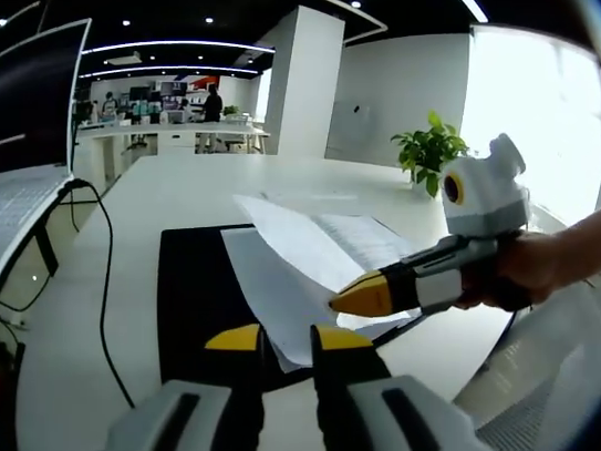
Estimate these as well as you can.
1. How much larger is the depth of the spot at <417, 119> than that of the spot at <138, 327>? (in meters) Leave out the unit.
2.30
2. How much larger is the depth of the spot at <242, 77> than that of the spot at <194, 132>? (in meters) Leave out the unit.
3.76
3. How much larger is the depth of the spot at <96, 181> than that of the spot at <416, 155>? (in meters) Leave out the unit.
0.91
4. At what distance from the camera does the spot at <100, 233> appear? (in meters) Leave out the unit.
0.32
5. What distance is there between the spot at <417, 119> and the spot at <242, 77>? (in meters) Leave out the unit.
5.56
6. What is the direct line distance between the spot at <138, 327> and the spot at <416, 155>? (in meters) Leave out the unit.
1.05
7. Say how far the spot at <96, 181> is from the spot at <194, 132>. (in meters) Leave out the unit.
1.26
